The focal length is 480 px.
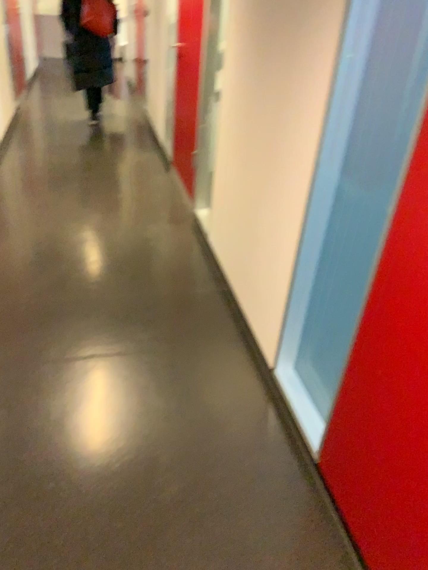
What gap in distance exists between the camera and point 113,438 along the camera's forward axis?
1.79 meters

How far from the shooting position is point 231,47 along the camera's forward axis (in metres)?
2.35

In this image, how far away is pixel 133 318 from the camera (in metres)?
2.44

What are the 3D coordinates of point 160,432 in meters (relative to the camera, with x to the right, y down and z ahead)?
(-0.20, 0.59, 1.84)

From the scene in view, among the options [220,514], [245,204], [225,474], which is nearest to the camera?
[220,514]

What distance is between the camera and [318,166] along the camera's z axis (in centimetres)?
158

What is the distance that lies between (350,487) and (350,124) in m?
1.12

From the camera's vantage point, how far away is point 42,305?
2488 millimetres

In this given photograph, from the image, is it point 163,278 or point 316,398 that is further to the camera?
point 163,278

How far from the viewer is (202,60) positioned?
3.06 metres

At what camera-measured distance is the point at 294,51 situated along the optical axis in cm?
167

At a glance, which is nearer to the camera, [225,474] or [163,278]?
[225,474]

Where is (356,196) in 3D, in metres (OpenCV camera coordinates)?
(0.46, -0.27, 1.53)

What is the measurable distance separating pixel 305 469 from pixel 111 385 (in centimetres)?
86

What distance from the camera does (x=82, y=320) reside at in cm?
240

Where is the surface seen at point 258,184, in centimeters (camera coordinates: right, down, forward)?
(20, -41, 209)

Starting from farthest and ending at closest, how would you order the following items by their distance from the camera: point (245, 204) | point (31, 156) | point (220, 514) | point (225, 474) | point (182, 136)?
point (31, 156)
point (182, 136)
point (245, 204)
point (225, 474)
point (220, 514)

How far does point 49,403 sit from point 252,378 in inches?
34.0

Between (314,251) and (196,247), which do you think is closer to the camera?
(314,251)

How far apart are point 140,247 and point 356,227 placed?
1.85m

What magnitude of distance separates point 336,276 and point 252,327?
699mm

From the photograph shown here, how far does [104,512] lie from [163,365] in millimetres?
730

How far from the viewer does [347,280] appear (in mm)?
1578
